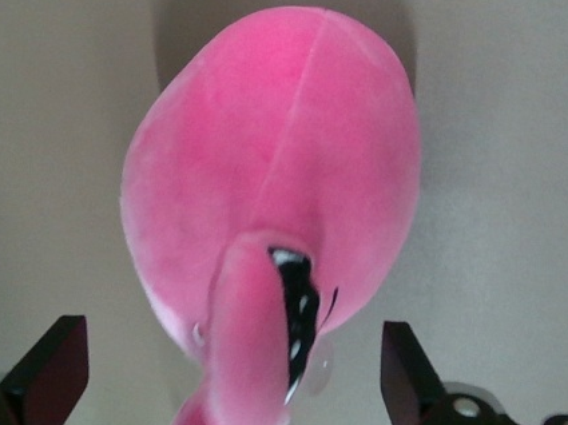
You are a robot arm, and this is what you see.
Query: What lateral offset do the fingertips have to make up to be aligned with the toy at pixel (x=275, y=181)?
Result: Right: 0.5 inches
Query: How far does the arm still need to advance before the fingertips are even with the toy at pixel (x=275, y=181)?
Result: 0.7 inches
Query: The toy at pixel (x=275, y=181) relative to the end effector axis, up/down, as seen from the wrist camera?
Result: Up: 2.1 inches
